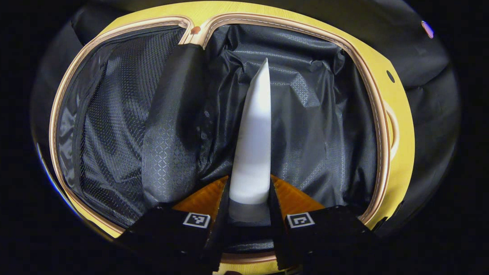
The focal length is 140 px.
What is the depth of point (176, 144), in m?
0.086
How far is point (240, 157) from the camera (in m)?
0.129
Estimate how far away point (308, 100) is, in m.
0.183
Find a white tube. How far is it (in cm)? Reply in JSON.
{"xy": [251, 162], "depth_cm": 12.3}
